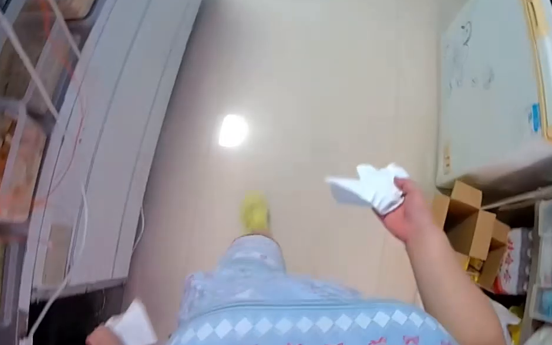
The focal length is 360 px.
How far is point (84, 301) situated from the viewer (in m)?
1.055

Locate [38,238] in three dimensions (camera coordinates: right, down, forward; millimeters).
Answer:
(-550, 162, 698)

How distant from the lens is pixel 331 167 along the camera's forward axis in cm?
166.4

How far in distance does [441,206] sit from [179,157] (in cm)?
106.3

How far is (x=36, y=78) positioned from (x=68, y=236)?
0.416 m

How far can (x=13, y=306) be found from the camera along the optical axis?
624 millimetres

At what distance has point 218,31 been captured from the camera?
1.691 meters

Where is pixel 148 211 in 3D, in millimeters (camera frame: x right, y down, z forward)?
(-507, 162, 1382)

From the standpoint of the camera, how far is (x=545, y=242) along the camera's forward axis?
81.5 centimetres

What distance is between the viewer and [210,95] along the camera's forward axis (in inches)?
63.22

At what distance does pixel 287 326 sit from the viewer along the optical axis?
0.301 metres

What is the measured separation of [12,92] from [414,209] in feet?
2.920

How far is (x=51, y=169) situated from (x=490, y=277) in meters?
1.453

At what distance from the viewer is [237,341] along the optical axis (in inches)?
11.17

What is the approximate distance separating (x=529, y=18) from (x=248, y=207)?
1.219 meters

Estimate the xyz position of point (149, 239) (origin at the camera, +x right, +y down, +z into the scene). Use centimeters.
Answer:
(-49.9, 27.3, 135.9)

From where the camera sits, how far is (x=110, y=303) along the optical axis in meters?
1.249
